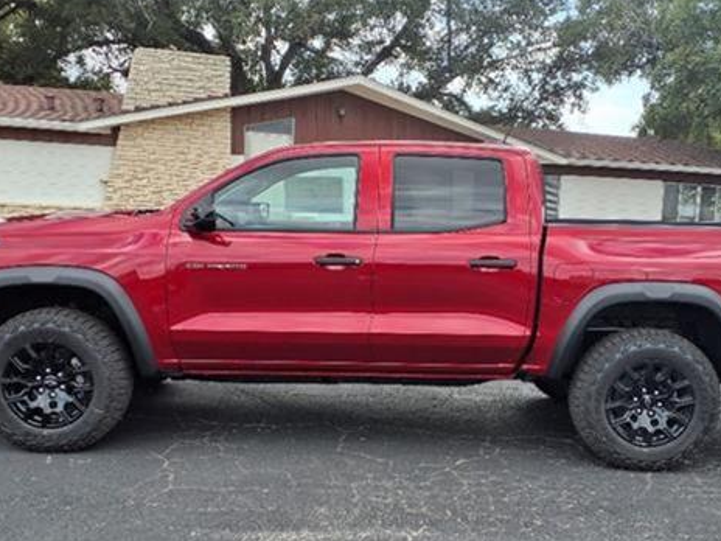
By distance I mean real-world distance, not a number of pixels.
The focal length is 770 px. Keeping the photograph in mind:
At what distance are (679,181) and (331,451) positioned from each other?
1984cm

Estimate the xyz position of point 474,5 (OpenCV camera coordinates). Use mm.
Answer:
(3982, -9196, 27104)

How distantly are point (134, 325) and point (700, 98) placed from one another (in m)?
21.3

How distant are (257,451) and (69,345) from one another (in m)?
1.24

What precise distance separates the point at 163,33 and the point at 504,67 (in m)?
11.8

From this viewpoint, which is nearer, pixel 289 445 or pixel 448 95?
pixel 289 445

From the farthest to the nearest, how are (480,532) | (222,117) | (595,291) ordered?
(222,117) > (595,291) > (480,532)

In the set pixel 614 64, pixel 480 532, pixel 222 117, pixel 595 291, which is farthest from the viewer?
pixel 614 64

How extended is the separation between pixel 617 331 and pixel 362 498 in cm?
179

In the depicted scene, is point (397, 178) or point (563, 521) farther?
point (397, 178)

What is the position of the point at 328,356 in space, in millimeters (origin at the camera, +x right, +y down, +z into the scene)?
(-185, 504, 4464)

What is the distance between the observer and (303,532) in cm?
341

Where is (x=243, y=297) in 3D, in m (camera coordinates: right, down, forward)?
(-0.67, 0.16, 4.43)

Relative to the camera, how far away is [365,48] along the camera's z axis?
92.1ft

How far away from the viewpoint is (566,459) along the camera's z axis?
4.50 metres

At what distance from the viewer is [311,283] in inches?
173

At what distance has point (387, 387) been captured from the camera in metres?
6.31

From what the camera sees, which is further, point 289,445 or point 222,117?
point 222,117

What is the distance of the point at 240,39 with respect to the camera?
2491 cm

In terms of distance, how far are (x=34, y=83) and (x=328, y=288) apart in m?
27.3

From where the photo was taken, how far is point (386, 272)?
4370 millimetres

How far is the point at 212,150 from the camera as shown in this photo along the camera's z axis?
17.8m

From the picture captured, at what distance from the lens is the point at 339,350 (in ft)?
14.6
